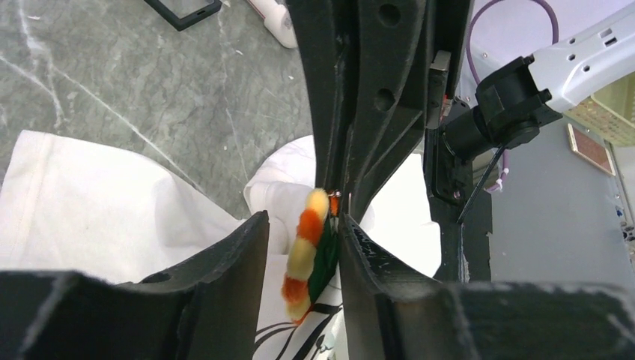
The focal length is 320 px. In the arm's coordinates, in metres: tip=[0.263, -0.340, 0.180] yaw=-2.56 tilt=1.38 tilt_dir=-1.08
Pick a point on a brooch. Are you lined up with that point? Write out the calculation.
Brooch: pixel (307, 255)
Where the gripper would land if lowered vertically: (232, 278)
Error right in the image ≈ 0.001 m
Error up in the image ≈ -0.017 m (measured parallel to the ground, though from here the point appears above the landing spot)
Image right, in the arm's axes = (cos(yaw), sin(yaw)) = (cos(-2.56), sin(-2.56)) = (-0.836, -0.549)
Image up, in the arm's axes = (-sin(yaw), cos(yaw)) = (0.549, -0.836)
Move = error right · image right + error up · image up = 0.001 · (-0.836, -0.549) + (-0.017) · (0.549, -0.836) = (-0.010, 0.014) m
Target = tip + move = (0.263, -0.340) + (-0.010, 0.014) = (0.253, -0.326) m
Distance to move = √((-0.010)² + 0.014²) = 0.017 m
Lined up (within 0.02 m)? 0.017 < 0.02, so yes
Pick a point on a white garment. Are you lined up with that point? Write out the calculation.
White garment: pixel (112, 210)
Where the gripper would land if lowered vertically: (232, 278)
Error right in the image ≈ -0.104 m
Error up in the image ≈ 0.044 m
Image right, in the arm's axes = (cos(yaw), sin(yaw)) = (cos(-2.56), sin(-2.56)) = (-0.836, -0.549)
Image up, in the arm's axes = (-sin(yaw), cos(yaw)) = (0.549, -0.836)
Move = error right · image right + error up · image up = -0.104 · (-0.836, -0.549) + 0.044 · (0.549, -0.836) = (0.111, 0.020) m
Target = tip + move = (0.263, -0.340) + (0.111, 0.020) = (0.374, -0.320) m
Distance to move = √(0.111² + 0.020²) = 0.113 m
Lined up (within 0.02 m)? 0.113 ≥ 0.02, so no
